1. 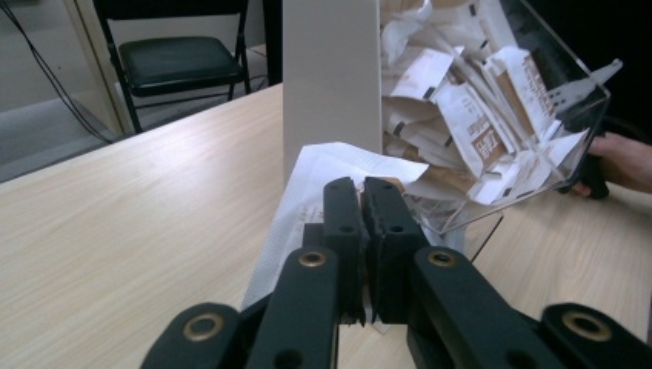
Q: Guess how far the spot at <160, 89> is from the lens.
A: 43.8 inches
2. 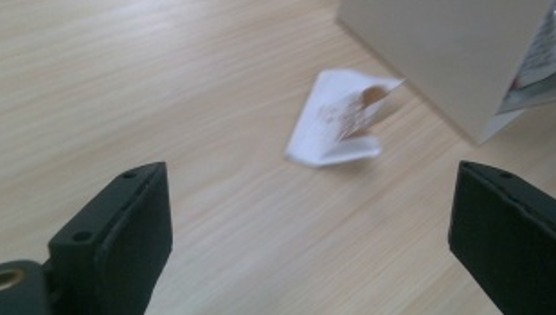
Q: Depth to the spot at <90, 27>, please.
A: 9.0 inches
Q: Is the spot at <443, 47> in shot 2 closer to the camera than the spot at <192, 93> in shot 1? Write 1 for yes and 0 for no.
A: 1
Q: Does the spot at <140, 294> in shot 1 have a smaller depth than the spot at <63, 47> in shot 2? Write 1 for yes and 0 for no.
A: 0
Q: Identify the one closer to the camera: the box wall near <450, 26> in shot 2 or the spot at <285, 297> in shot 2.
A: the spot at <285, 297> in shot 2
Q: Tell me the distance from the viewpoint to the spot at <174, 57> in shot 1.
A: 47.6 inches
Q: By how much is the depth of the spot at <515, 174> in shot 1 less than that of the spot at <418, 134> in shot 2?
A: 1.7 inches
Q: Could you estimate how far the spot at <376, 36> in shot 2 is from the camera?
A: 9.8 inches
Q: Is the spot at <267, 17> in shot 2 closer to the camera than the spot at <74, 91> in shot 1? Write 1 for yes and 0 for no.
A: 1
